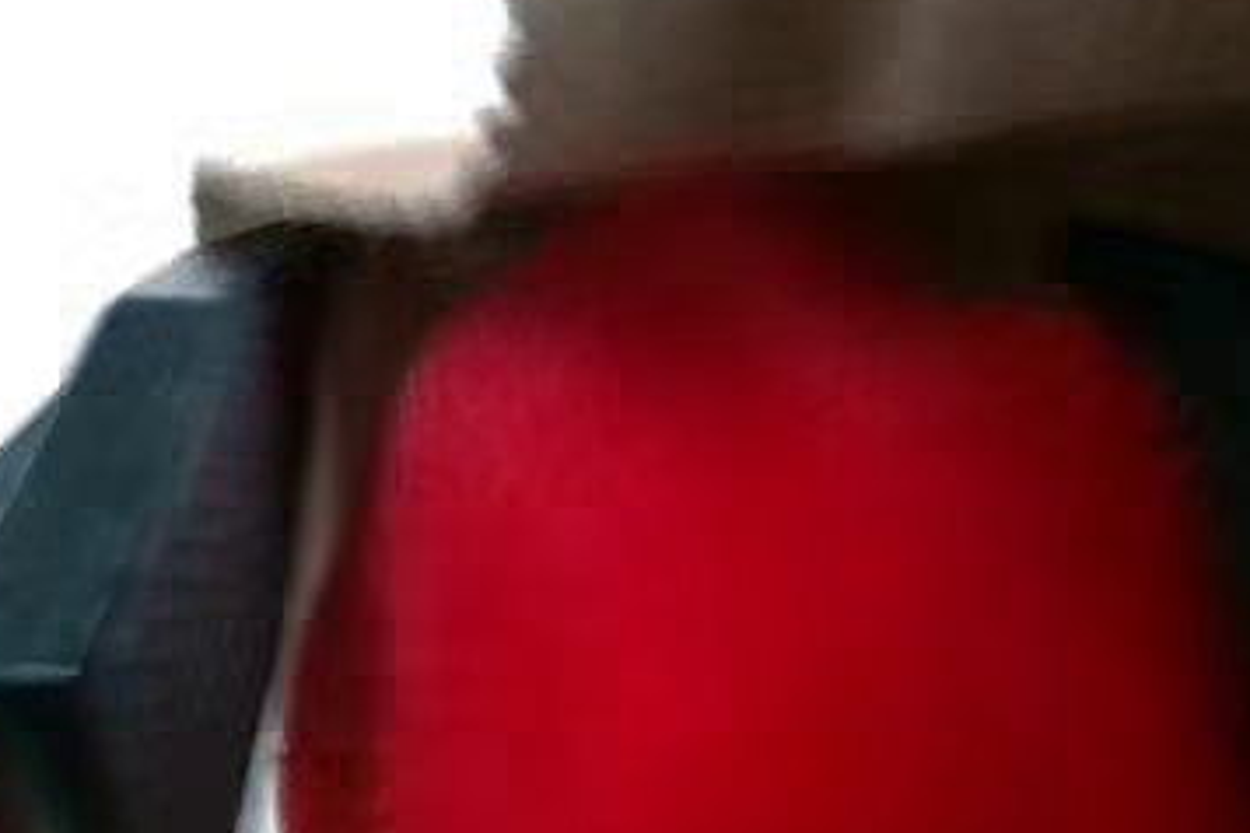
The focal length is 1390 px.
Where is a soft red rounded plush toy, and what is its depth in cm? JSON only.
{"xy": [772, 701], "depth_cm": 6.6}
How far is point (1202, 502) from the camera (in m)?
0.073
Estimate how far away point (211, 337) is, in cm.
7.4
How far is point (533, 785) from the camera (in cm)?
6.4
